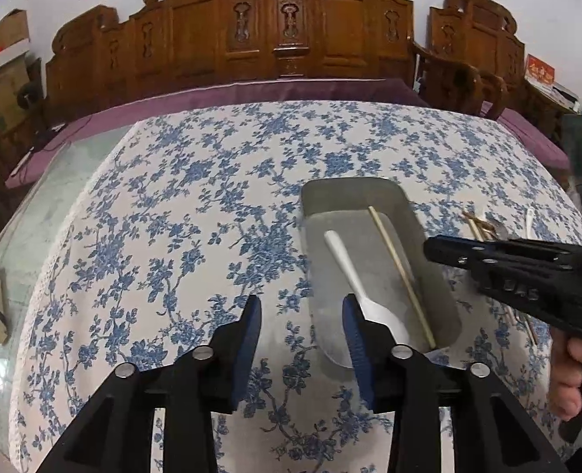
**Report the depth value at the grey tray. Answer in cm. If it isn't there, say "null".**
28.1

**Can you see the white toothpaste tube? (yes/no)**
no

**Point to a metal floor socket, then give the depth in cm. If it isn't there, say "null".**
null

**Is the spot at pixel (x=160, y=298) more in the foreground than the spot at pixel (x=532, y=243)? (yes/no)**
no

